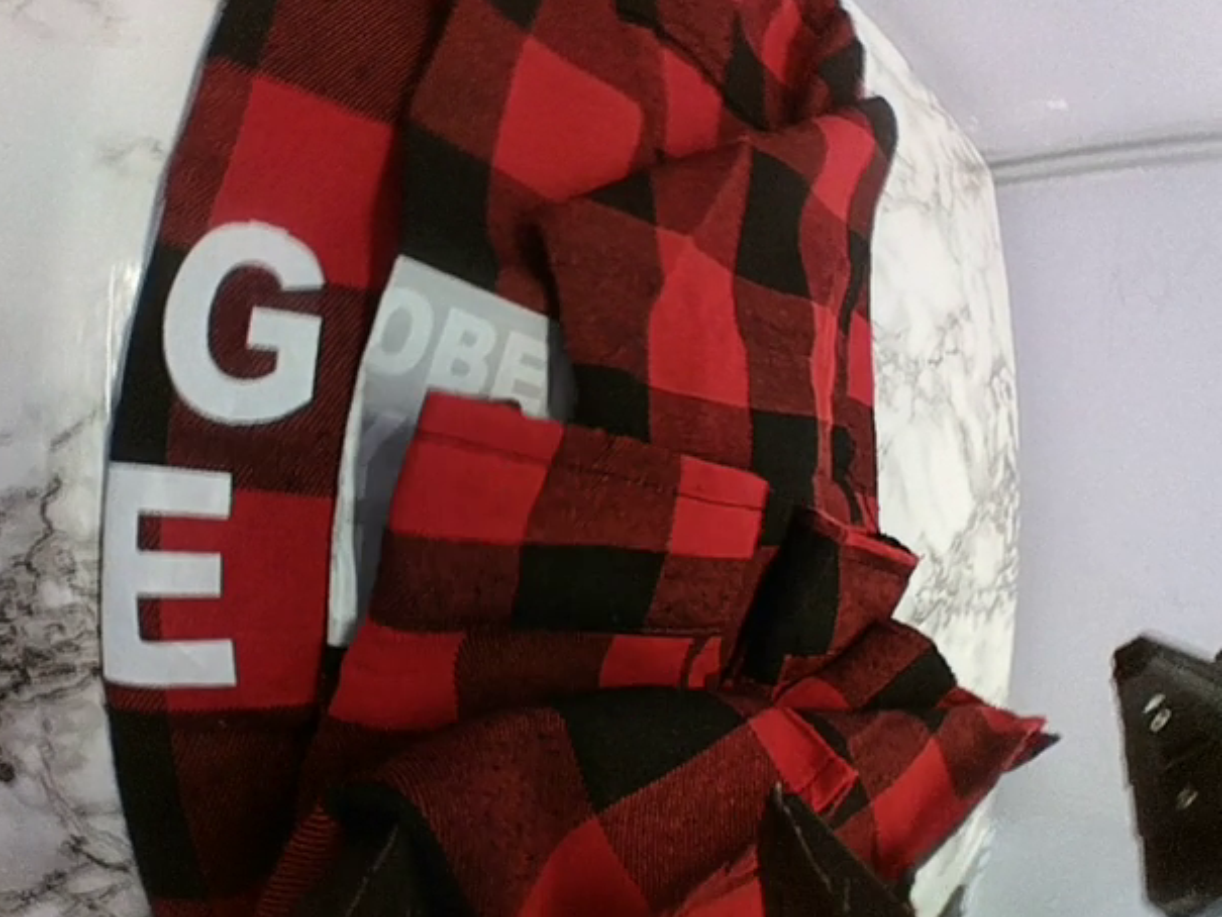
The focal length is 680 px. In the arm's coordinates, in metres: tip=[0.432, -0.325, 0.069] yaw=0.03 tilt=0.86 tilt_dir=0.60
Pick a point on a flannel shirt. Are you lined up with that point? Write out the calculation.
Flannel shirt: at (501, 106)
Spot straight below the gripper: (523, 797)
Offset right in the picture ≈ 0.016 m, ignoring height (the point only appears left of the landing spot because of the viewpoint)
Offset up in the picture ≈ 0.135 m
Picture right, in the arm's axes = (cos(yaw), sin(yaw)) = (cos(0.03), sin(0.03)) = (1.000, 0.030)
Picture up, in the arm's axes = (-sin(yaw), cos(yaw)) = (-0.030, 1.000)
Move = offset right × picture right + offset up × picture up = 0.016 × (1.000, 0.030) + 0.135 × (-0.030, 1.000) = (0.012, 0.135) m
Target = tip + move = (0.432, -0.325) + (0.012, 0.135) = (0.444, -0.190) m
Distance to move = √(0.012² + 0.135²) = 0.136 m
Lined up (within 0.02 m)? 0.136 ≥ 0.02, so no
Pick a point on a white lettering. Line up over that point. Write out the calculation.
White lettering: at (138, 489)
Spot straight below the gripper: (523, 797)
Offset right in the picture ≈ -0.051 m
Offset up in the picture ≈ 0.053 m
Picture right, in the arm's axes = (cos(yaw), sin(yaw)) = (cos(0.03), sin(0.03)) = (1.000, 0.030)
Picture up, in the arm's axes = (-sin(yaw), cos(yaw)) = (-0.030, 1.000)
Move = offset right × picture right + offset up × picture up = -0.051 × (1.000, 0.030) + 0.053 × (-0.030, 1.000) = (-0.053, 0.051) m
Target = tip + move = (0.432, -0.325) + (-0.053, 0.051) = (0.379, -0.274) m
Distance to move = √((-0.053)² + 0.051²) = 0.074 m
Already lined up (within 0.02 m)? 0.074 ≥ 0.02, so no
